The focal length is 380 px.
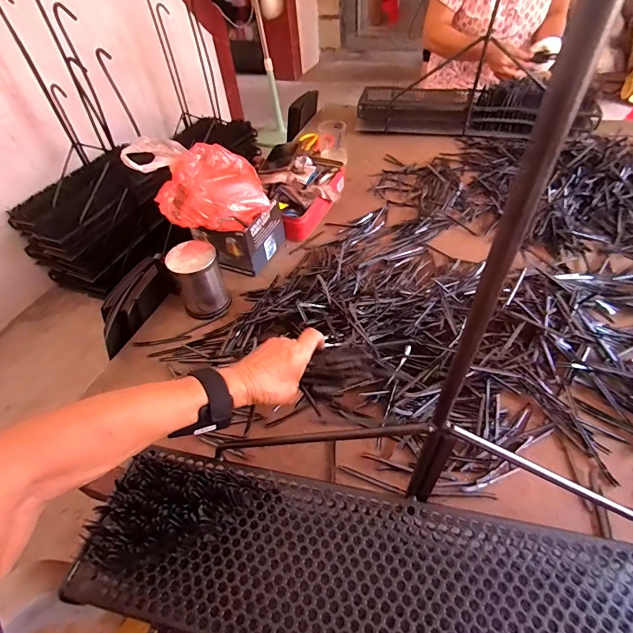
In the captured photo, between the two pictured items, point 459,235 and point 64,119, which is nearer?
point 459,235

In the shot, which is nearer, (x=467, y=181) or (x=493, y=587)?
(x=493, y=587)

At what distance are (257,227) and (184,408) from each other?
1.397ft

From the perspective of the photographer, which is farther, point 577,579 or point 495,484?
point 495,484

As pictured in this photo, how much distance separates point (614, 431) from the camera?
1.617 feet

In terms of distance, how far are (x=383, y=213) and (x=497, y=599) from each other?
0.697 metres

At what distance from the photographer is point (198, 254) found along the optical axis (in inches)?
24.35

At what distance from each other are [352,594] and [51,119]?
66.42 inches

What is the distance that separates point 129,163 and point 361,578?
0.614 m

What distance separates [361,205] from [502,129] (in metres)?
0.485

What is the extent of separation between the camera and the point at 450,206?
0.820 meters

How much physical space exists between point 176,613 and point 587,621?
0.334 m

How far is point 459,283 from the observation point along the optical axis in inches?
25.74

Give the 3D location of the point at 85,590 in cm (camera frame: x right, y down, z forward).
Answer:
(-20.5, 24.4, 33.5)

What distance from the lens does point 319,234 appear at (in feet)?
2.709

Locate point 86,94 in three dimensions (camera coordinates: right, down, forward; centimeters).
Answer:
(-73.0, -70.7, 119.5)

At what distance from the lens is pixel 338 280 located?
0.691 metres

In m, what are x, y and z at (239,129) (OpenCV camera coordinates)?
(-0.389, -0.944, 1.901)

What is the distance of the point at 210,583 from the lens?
0.332 m

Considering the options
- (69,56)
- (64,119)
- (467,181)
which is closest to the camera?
(467,181)

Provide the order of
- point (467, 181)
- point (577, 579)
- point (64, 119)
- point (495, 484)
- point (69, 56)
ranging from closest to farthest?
1. point (577, 579)
2. point (495, 484)
3. point (467, 181)
4. point (69, 56)
5. point (64, 119)

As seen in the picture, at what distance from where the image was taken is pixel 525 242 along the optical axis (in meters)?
0.747

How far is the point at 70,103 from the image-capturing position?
4.019 feet
